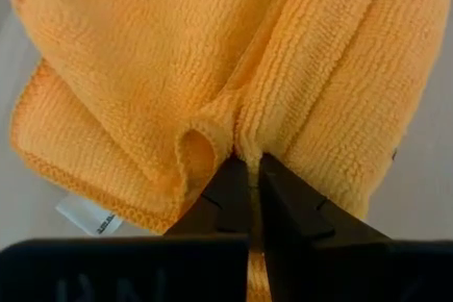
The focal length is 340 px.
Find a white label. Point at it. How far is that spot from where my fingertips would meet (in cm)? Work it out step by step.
Where the fingertips would meet: at (251, 176), depth ≈ 11.0 cm
White label: at (82, 221), depth ≈ 10.9 cm
Forward = object depth - fingertip depth = 10.9 - 11.0 = -0.1 cm
Right of the fingertips ≈ -5.5 cm
Down from the fingertips ≈ 1.5 cm
Total distance = √(forward² + right² + down²) = √((-0.1)² + (-5.5)² + 1.5²) = 5.7 cm
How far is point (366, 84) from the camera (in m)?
0.096
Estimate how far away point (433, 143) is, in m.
0.105
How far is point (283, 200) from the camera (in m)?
0.074
